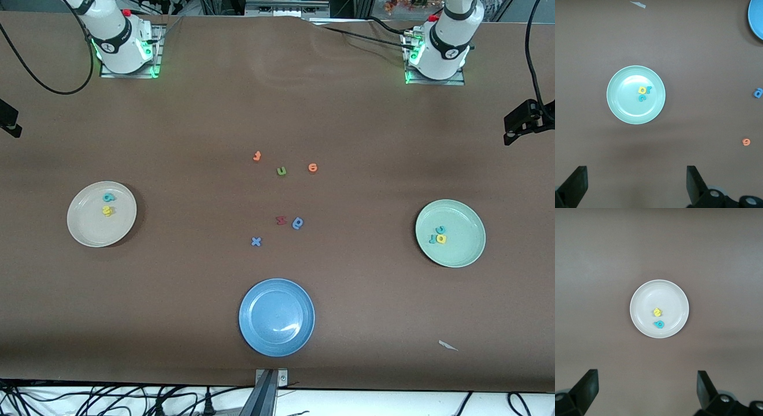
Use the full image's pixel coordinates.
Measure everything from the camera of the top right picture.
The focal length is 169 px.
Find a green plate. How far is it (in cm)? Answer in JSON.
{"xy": [622, 104], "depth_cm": 58.8}
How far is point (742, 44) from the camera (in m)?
0.575
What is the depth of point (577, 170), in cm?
14.0
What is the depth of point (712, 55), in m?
0.579
